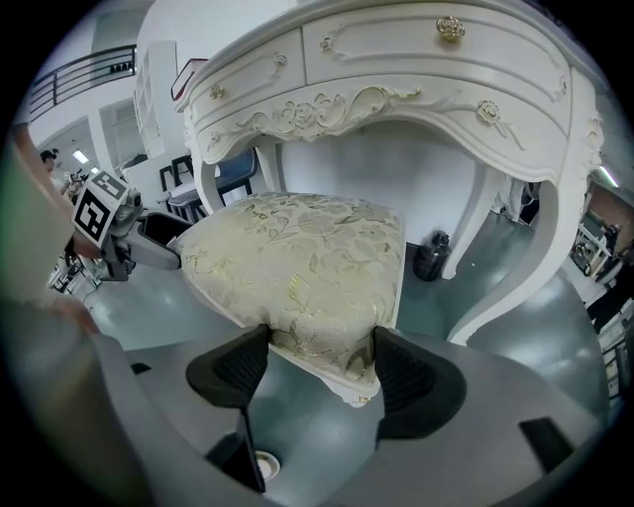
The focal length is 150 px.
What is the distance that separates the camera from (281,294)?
9.3 centimetres

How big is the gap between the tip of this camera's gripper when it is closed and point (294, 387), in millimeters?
427

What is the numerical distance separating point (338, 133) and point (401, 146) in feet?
1.34

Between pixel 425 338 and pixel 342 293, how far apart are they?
0.05 m

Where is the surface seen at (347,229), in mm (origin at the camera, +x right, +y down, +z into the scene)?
(25, -23, 132)

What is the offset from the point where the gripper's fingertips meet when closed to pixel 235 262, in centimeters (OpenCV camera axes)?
(-6.1, -4.6, 0.3)

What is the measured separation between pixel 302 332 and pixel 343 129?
255mm

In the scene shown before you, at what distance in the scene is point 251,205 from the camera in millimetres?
174

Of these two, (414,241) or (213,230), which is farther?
(414,241)

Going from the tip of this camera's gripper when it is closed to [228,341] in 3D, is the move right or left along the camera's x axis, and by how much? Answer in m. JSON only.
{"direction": "left", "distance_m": 0.037}

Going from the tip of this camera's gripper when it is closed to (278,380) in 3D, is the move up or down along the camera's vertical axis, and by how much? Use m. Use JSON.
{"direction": "down", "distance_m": 0.333}

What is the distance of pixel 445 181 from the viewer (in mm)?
429

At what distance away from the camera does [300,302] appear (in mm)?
88

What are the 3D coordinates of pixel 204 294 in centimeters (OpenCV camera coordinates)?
(-10.2, 3.5, 11.0)

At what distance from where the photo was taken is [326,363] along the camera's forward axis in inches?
3.10

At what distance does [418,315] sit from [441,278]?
0.24 metres

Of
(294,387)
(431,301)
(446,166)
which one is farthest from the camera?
(431,301)

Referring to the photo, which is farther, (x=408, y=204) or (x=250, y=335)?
(x=408, y=204)

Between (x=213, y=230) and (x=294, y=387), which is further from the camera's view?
(x=294, y=387)

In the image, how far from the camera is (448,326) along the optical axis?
43.5 cm

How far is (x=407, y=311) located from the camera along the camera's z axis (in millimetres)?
513

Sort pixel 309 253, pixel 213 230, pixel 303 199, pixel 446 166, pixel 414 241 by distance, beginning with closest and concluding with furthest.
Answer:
pixel 309 253
pixel 213 230
pixel 303 199
pixel 446 166
pixel 414 241

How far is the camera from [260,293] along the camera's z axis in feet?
0.31

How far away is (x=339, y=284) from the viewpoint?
0.316ft

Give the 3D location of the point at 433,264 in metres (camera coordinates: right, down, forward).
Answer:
(0.476, 0.044, 0.538)

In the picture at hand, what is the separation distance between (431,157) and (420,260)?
0.43 meters

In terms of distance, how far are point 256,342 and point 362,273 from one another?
80 mm
